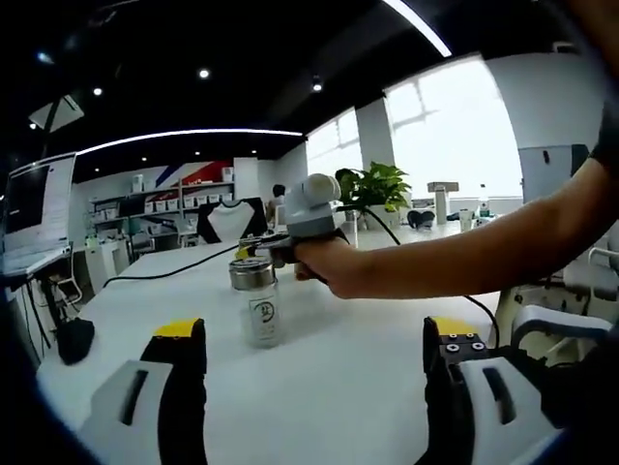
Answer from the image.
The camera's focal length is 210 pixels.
Query: closer to camera: the surface at (x=249, y=213) or the surface at (x=453, y=175)?
A: the surface at (x=453, y=175)
B: the surface at (x=249, y=213)
Result: B
Query: Tell me how far into the scene the surface at (x=316, y=264) sits, measured from the camera.
A: 0.24 m
B: 0.12 m
Result: A
Query: Which one is deeper in the image, the surface at (x=352, y=292) or the surface at (x=480, y=159)?
A: the surface at (x=352, y=292)
B: the surface at (x=480, y=159)
Result: B
Query: Figure out whether the surface at (x=368, y=106) or the surface at (x=334, y=292) is nearer the camera.
A: the surface at (x=334, y=292)
B: the surface at (x=368, y=106)
Result: A
